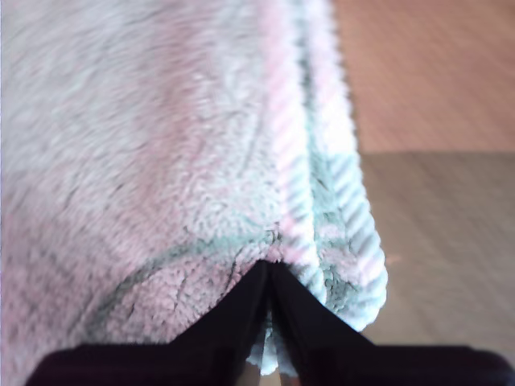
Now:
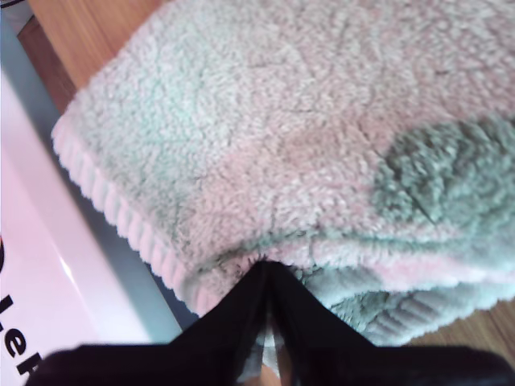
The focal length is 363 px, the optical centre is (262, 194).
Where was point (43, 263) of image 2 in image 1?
out of view
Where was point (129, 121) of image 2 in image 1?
out of view
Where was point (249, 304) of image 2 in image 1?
on the gripper
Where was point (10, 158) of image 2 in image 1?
out of view
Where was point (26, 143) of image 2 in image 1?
out of view
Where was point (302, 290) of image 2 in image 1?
on the gripper
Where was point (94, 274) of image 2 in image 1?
out of view
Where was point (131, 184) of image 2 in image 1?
out of view
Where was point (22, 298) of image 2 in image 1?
out of view
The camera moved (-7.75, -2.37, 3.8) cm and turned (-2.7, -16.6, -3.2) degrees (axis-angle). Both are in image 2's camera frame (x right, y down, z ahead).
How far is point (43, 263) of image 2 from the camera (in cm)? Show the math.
Match in image 1: out of view, so can't triangulate
Depth ≈ 17.5 cm
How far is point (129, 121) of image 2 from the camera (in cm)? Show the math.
Match in image 1: out of view, so can't triangulate
Depth ≈ 13.8 cm
